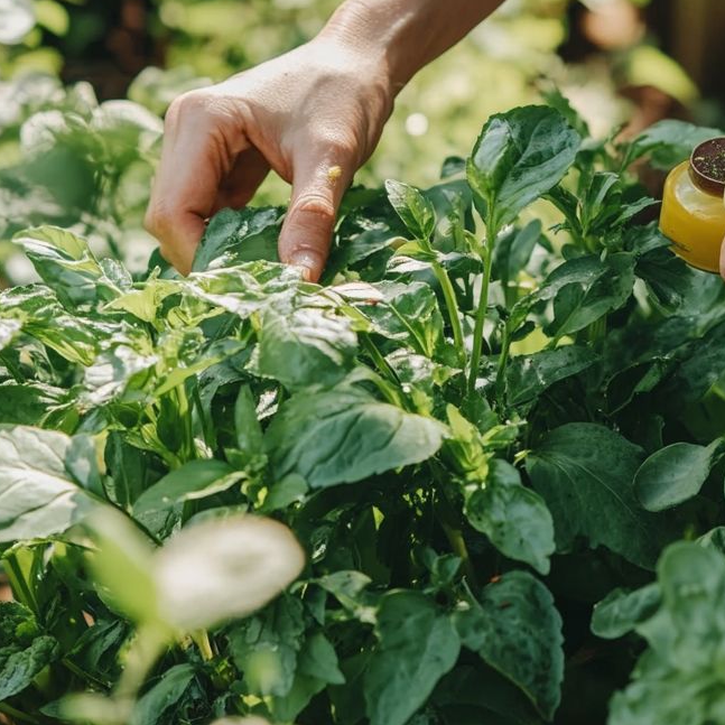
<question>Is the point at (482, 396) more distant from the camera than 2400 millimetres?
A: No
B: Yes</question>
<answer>A</answer>
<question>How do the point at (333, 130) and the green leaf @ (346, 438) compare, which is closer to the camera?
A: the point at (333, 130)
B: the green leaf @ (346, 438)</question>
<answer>B</answer>
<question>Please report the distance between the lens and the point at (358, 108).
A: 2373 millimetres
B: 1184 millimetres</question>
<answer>B</answer>
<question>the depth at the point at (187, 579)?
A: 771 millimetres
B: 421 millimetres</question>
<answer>A</answer>
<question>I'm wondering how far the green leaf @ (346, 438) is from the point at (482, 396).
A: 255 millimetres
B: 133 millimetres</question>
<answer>B</answer>
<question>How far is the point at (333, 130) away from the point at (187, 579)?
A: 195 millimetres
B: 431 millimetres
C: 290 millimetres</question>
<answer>B</answer>
